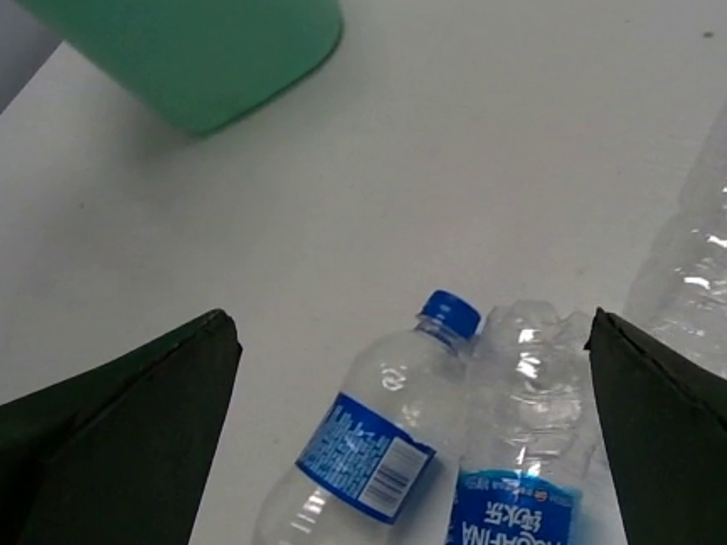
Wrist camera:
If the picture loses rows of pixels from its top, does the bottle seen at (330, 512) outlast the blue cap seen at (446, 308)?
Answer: Yes.
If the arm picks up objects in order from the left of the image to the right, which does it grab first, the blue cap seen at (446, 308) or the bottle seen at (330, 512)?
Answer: The bottle.
